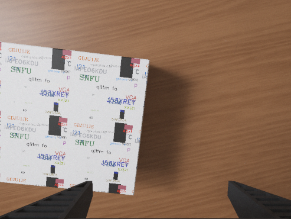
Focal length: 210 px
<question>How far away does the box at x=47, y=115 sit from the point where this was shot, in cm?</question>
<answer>19.1</answer>
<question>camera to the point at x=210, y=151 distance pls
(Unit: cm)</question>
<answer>26.2</answer>
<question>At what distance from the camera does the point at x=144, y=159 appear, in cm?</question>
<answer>26.2</answer>
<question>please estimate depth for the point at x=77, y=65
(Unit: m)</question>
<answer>0.185</answer>
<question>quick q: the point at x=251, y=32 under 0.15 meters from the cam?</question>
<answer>no</answer>
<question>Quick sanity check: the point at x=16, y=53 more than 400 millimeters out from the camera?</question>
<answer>no</answer>
